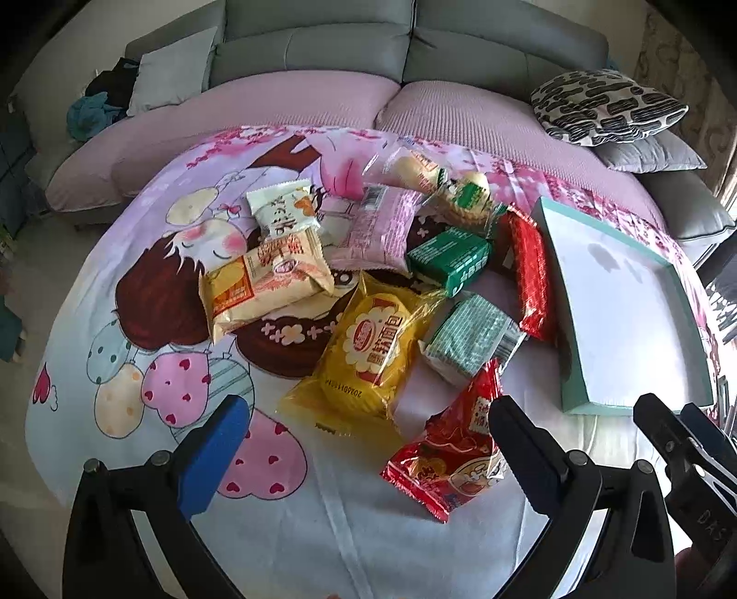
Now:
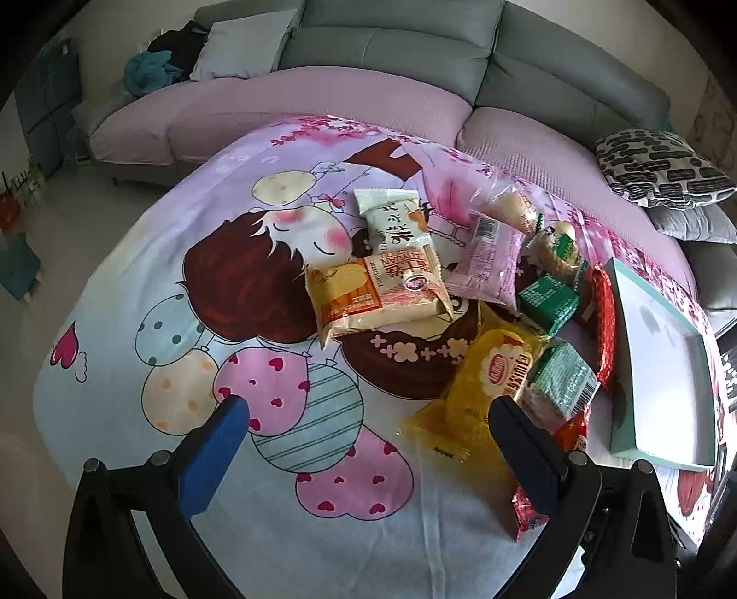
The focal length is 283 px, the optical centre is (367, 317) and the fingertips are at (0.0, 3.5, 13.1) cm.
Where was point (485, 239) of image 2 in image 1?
[368, 207]
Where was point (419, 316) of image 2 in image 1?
[298, 297]
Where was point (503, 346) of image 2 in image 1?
[372, 310]
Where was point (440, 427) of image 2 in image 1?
[319, 403]
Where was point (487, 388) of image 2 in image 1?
[350, 357]
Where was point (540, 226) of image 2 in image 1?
[441, 181]
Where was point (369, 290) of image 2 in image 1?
[244, 282]
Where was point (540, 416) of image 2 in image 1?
[450, 381]
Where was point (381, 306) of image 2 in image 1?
[253, 295]
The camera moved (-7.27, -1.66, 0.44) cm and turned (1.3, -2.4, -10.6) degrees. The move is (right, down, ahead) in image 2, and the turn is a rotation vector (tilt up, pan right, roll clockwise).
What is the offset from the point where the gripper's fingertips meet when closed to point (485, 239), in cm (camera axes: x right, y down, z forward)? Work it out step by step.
Same point in image 1: (368, 207)
Lens distortion: too large to triangulate
Depth by eye ≈ 21.8 cm
Right of the camera ≈ 10.0 cm
Down from the camera ≈ -6.6 cm
From the fingertips = (right, down, depth) − fingertips = (10.0, -6.6, 21.8) − (0.0, 3.5, 13.1) = (10.0, -10.1, 8.7) cm
Between the fingers? no
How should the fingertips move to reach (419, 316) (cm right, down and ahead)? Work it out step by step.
Same point in image 1: (298, 297)
Lens distortion: small
With the camera's turn undone = (298, 297) rotated by (-1.3, 2.4, 10.6) degrees = (315, 292)
Disparity in x = 315 − 419 = -104 px
Pixels from centre = 315 − 367 = -52 px
Depth = (focal length × move right − pixels from centre × move ahead) / disparity = (283 × (-7.27) − (-52) × 0.44) / (-104) = (-2057.41 − (-22.88)) / (-104) = -2034.53 / (-104) = 19.6 cm
Right of the camera = (x − centre x) × depth / focal length = (419 − 367) × 19.6 / 283 = 3.6 cm
Down from the camera = (y − centre y) × depth / focal length = (316 − 317) × 19.6 / 283 = -0.1 cm
From the fingertips = (right, down, depth) − fingertips = (3.6, -0.1, 19.6) − (0.0, 3.5, 13.1) = (3.6, -3.6, 6.5) cm
Between the fingers? no
